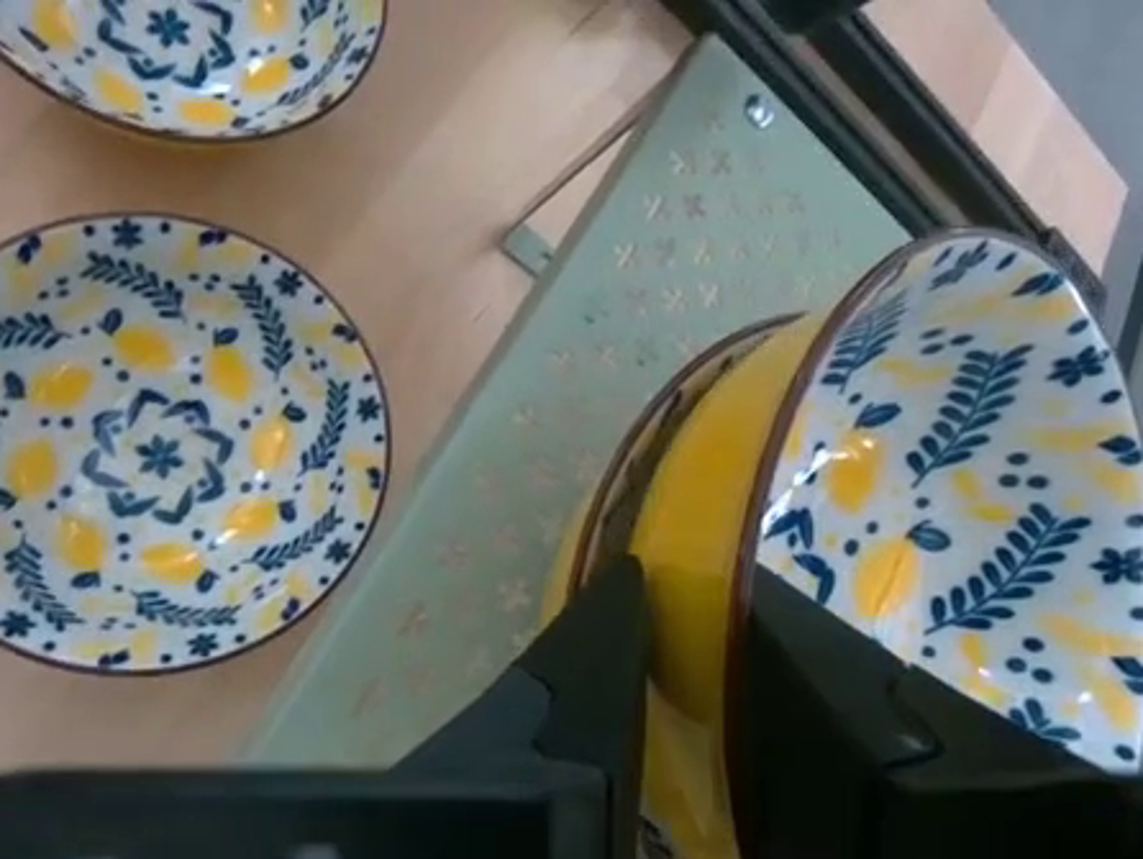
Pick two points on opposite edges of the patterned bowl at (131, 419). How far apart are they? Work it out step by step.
Actual size ≈ 12.0 cm
Edges: (129, 216), (129, 673)
Size in pixels = 673 - 216 = 457 px
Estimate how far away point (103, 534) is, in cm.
24.5
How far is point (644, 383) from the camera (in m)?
0.196
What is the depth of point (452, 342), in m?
0.320
